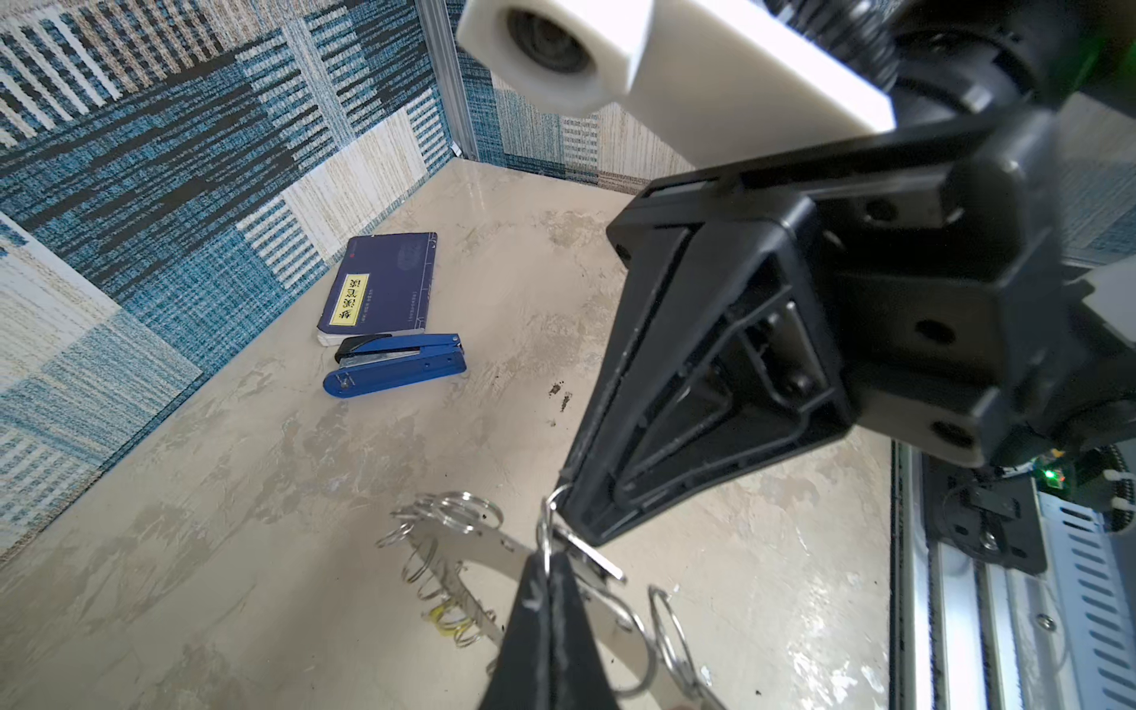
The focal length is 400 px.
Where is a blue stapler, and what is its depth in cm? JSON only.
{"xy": [380, 361], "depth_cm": 44.4}
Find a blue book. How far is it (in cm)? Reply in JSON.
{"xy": [380, 287], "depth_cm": 54.4}
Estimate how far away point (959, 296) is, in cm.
7.3
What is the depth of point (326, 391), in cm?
44.3
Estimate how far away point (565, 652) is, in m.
0.064
